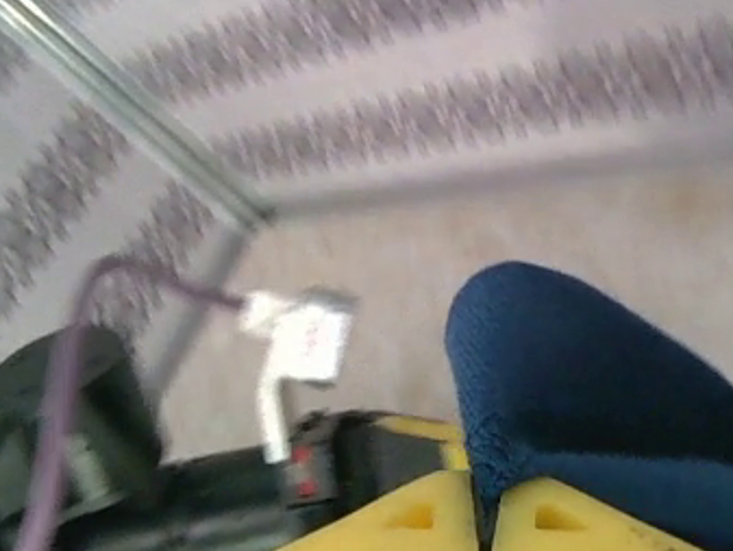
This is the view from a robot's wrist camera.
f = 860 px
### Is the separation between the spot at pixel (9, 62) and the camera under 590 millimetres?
no

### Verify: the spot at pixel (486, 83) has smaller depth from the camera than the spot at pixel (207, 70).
yes

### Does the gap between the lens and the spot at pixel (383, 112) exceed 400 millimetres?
yes

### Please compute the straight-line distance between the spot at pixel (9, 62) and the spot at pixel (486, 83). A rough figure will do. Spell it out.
four hundred ninety-one millimetres

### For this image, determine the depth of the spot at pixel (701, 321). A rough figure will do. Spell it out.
five hundred sixty-four millimetres

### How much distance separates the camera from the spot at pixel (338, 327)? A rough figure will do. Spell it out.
three hundred ninety-six millimetres

